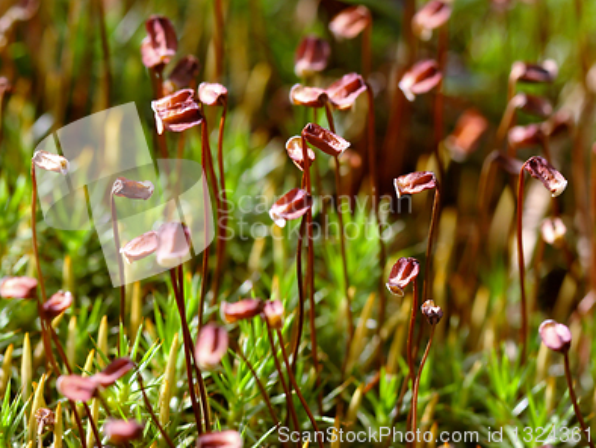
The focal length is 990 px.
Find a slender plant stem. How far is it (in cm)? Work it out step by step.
Position in the image: (341, 244)
Edge pixels: (329, 105), (344, 368)
Size in the image = √((344 - 329)² + (368 - 105)²) = 263 px
True size ≈ 2.4 cm
Depth = focal length × true size / size in the image = 990 × 2.4 / 263 = 9.0 cm
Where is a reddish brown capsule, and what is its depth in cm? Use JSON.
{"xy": [159, 43], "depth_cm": 9.2}
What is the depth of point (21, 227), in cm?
10.3
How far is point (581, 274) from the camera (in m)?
0.109
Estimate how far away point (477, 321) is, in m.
0.108
